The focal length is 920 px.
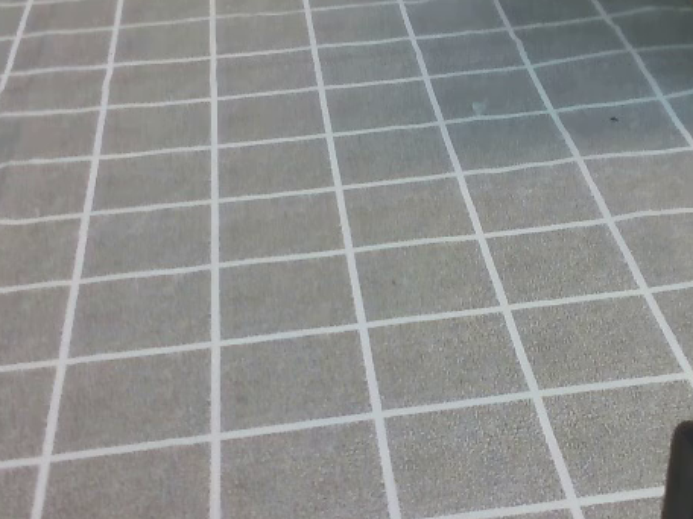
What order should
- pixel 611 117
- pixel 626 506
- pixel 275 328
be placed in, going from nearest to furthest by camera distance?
pixel 626 506 → pixel 275 328 → pixel 611 117

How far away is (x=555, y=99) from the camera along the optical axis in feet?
1.349

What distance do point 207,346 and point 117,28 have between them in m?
0.243

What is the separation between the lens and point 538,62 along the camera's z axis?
436 millimetres

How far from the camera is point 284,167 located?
386mm

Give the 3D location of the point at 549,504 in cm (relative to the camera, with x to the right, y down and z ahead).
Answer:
(5.7, 6.9, 25.4)

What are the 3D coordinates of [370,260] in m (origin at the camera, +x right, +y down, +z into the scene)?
(0.009, 0.000, 0.338)

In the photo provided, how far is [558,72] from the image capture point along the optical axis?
1.408 ft

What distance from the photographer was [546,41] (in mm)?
451

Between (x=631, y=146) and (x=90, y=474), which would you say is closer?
(x=90, y=474)

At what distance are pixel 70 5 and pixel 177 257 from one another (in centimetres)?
22.9

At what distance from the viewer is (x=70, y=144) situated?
1.345 feet

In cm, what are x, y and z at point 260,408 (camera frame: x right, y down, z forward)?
(-2.7, 4.7, 28.9)

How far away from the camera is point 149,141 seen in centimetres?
40.8

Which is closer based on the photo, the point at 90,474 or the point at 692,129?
the point at 90,474

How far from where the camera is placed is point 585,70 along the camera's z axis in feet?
1.406

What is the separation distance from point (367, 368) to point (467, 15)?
24.7cm

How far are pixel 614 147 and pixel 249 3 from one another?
221mm

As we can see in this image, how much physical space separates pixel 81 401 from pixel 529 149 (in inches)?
8.04

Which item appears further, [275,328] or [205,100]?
[205,100]

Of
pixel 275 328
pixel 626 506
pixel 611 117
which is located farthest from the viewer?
pixel 611 117

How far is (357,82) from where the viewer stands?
0.434 m

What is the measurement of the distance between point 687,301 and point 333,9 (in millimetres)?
263
